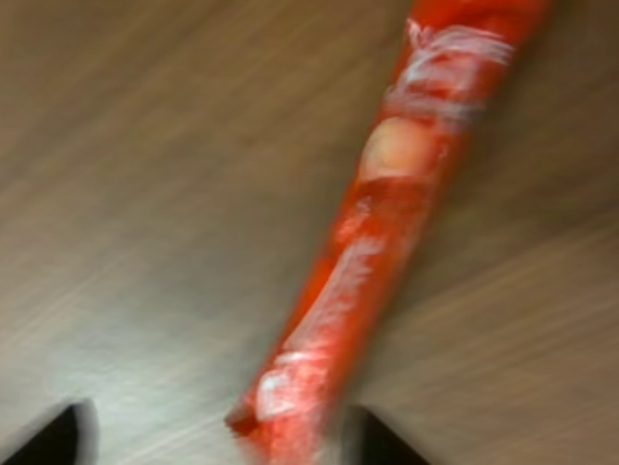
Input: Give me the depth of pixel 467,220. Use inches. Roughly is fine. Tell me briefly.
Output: Pixel 467,220 appears at a camera distance of 7 inches.
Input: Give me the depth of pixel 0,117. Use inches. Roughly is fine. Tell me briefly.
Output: Pixel 0,117 appears at a camera distance of 9 inches.
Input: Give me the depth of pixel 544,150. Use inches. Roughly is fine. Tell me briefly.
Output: Pixel 544,150 appears at a camera distance of 7 inches.
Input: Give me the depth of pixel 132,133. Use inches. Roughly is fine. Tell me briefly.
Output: Pixel 132,133 appears at a camera distance of 8 inches.
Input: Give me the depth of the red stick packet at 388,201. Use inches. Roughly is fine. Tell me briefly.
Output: The red stick packet at 388,201 appears at a camera distance of 6 inches.
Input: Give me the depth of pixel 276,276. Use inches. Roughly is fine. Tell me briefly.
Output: Pixel 276,276 appears at a camera distance of 7 inches.
